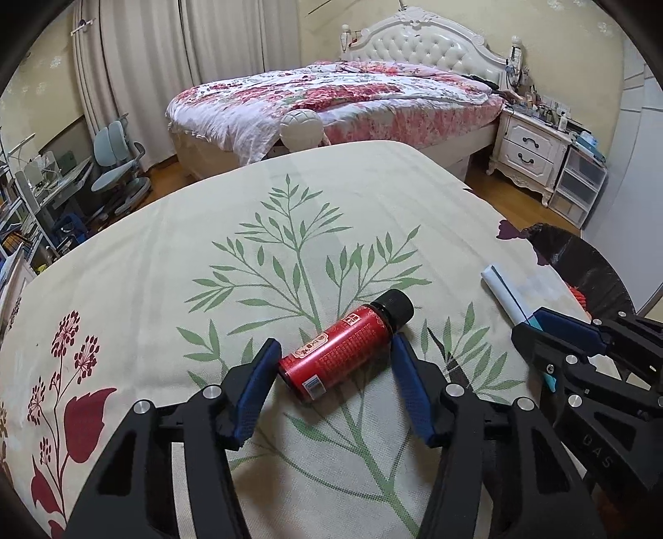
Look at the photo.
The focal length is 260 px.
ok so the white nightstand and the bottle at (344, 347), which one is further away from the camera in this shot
I think the white nightstand.
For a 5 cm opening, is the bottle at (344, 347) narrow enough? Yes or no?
Yes.
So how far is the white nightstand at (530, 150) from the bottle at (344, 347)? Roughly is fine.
190 cm
